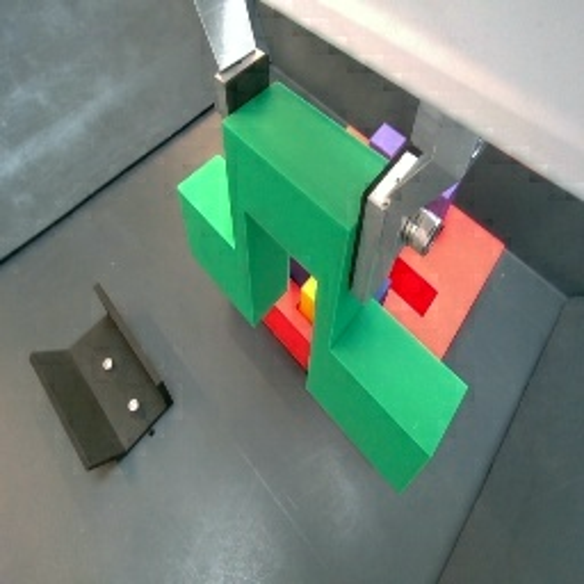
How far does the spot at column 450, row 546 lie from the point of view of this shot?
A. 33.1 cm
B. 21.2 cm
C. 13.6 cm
A
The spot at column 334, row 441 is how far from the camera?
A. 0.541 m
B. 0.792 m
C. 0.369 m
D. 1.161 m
C
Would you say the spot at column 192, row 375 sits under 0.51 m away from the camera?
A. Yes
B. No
A
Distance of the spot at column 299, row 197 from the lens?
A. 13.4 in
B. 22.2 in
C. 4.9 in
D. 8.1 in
C
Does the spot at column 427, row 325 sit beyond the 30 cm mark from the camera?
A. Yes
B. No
A
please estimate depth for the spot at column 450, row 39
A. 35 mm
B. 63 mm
B
